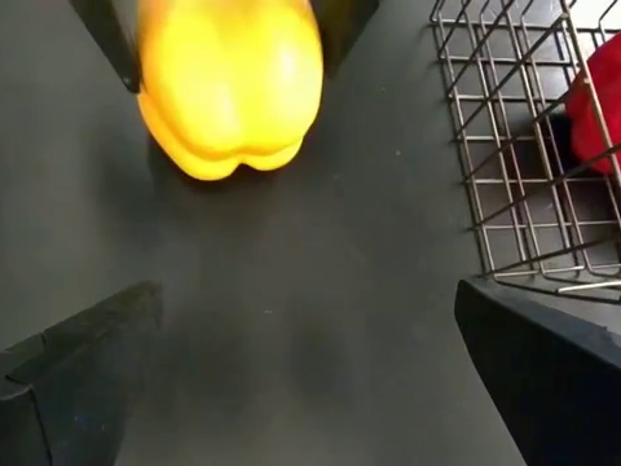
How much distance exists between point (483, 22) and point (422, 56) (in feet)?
0.168

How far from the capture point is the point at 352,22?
15.6cm

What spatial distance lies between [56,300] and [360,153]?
0.163m

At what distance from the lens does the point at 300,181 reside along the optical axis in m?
0.216

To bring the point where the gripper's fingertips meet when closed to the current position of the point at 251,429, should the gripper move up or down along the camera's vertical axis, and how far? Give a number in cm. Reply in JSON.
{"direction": "down", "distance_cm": 6.6}

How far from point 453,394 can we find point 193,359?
0.404 ft

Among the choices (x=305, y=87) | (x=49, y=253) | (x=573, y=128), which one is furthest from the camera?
(x=573, y=128)

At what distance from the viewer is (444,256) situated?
22.2 cm

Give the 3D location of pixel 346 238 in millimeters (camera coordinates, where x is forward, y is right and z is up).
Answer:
(213, 17, -3)

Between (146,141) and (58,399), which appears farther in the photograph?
(146,141)

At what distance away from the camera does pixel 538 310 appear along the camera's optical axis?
8.9cm

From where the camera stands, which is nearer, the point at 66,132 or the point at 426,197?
the point at 66,132

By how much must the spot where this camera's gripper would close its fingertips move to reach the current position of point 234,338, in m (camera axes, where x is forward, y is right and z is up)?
(0.079, -0.037, -0.029)

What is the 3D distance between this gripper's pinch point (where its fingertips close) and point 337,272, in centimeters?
9.9

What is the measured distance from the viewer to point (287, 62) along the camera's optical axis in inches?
5.81

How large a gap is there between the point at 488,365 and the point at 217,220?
0.138 m

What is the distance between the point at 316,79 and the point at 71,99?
12.8cm

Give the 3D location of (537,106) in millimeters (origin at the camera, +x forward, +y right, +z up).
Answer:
(262, 136, 76)

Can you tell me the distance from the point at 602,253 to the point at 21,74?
32.1cm

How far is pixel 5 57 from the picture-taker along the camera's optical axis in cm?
19.8

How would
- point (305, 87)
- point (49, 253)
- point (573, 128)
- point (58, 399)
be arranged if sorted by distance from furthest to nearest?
point (573, 128) → point (49, 253) → point (305, 87) → point (58, 399)

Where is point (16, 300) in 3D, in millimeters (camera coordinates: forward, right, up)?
(172, -127, -29)

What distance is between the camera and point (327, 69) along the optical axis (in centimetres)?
17.6

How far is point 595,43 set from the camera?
289 mm

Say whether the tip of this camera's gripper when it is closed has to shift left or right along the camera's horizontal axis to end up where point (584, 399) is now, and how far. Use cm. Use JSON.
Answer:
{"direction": "right", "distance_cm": 4.2}

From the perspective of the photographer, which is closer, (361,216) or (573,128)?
(361,216)

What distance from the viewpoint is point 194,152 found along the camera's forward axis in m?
0.161
